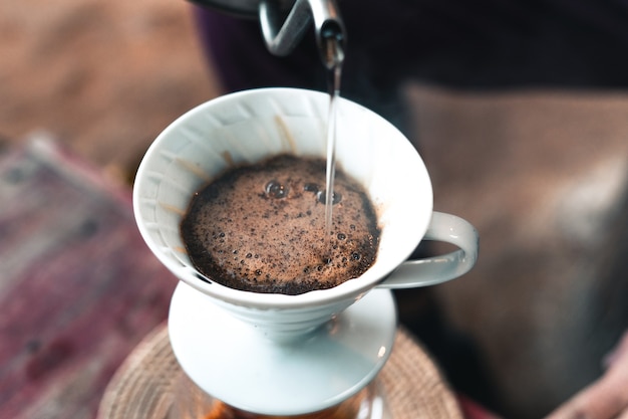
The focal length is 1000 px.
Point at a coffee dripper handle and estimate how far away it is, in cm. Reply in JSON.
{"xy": [442, 261], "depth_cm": 38.9}
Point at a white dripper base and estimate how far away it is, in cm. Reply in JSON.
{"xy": [283, 361], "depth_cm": 41.4}
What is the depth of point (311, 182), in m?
0.416
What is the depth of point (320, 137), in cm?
41.2
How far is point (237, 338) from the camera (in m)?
0.423
